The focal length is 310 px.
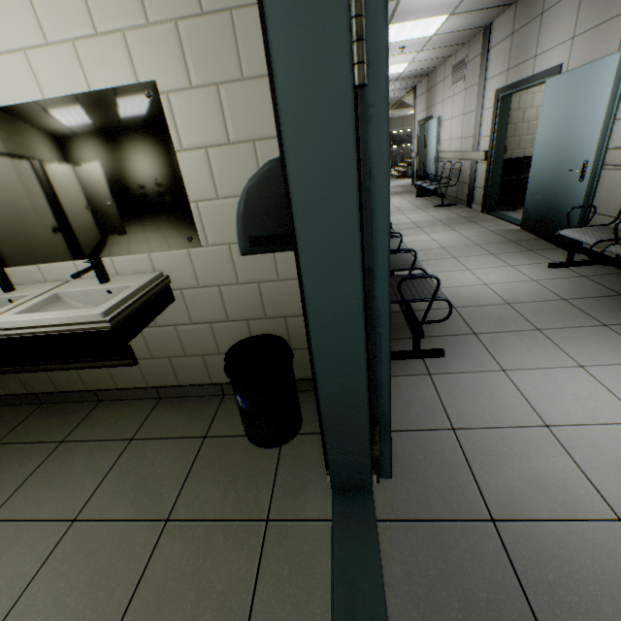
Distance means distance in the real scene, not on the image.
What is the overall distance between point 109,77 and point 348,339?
65.7 inches

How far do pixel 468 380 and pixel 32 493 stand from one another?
272cm

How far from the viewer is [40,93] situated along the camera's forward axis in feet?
4.99

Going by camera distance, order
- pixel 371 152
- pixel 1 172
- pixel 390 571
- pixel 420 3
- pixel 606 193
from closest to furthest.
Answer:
pixel 371 152, pixel 390 571, pixel 1 172, pixel 606 193, pixel 420 3

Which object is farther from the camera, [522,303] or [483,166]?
[483,166]

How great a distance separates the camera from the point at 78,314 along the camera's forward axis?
1.41m

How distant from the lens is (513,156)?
6.69 meters

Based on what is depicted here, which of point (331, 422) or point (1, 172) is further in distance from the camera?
point (1, 172)

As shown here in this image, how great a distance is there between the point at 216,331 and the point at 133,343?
0.62 m

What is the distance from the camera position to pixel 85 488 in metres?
1.73

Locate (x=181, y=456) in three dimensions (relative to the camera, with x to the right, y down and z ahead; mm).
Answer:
(-764, 868, 1846)

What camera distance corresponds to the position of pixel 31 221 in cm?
182

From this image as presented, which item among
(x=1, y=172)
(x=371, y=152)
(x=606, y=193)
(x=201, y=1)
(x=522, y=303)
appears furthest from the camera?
(x=606, y=193)

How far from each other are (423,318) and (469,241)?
339 cm

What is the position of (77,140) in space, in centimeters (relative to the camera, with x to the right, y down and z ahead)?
(-121, -88, 161)

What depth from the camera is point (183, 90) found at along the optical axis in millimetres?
1478

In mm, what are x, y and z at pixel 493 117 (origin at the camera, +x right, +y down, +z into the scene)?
(3452, -3635, 5859)

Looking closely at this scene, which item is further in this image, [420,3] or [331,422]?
[420,3]

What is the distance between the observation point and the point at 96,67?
146cm

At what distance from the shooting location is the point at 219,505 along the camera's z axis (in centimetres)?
155

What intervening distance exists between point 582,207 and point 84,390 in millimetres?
5046

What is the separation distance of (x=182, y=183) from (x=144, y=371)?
1.38m

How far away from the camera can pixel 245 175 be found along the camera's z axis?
1626mm
